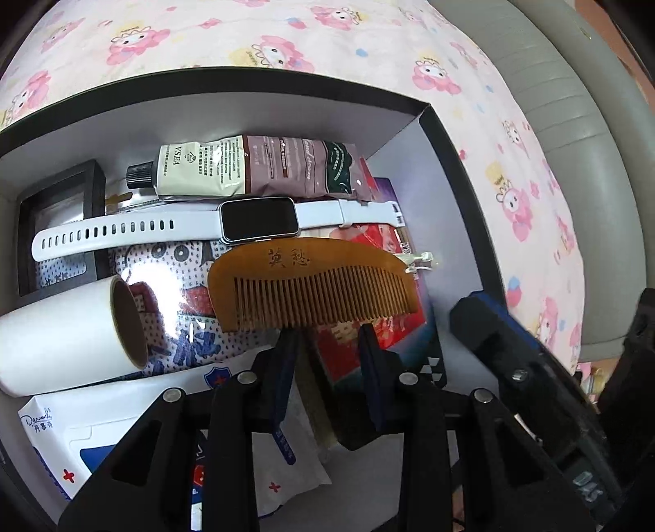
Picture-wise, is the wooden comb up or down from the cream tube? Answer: down
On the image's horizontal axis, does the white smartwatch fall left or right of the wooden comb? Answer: left
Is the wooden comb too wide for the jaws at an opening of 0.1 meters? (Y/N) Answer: N
